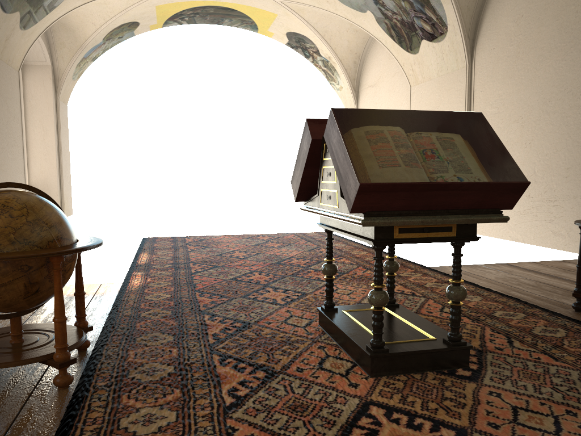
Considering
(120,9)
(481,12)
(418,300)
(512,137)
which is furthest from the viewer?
(120,9)

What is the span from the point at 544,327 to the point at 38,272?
14.5 ft

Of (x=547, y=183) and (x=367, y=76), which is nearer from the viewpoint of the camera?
(x=547, y=183)

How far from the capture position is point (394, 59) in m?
16.8

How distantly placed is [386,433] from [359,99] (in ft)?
60.4

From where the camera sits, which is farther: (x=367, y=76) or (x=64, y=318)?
(x=367, y=76)

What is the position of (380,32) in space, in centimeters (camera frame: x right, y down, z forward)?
(273, -594, 1527)

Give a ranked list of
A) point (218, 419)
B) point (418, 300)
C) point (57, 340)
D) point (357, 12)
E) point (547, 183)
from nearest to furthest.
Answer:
point (218, 419), point (57, 340), point (418, 300), point (547, 183), point (357, 12)

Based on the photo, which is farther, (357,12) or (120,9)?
(120,9)

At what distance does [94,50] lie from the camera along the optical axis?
59.7 ft

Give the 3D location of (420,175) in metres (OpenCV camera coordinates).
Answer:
(0.86, -0.35, 3.32)

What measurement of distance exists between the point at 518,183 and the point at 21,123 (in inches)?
519

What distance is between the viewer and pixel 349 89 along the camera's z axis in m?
19.9

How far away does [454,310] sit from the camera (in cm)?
379

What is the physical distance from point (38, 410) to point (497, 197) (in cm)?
335

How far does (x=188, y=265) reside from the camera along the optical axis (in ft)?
26.9

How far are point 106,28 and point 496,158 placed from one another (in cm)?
1663

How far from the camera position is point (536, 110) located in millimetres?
10387

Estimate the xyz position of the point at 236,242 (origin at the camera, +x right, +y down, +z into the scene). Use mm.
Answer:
(-1184, 310, 11113)

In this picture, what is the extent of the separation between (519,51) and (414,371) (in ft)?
31.2

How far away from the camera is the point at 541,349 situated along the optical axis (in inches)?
165

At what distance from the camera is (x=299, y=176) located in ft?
15.2

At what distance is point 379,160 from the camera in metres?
3.36
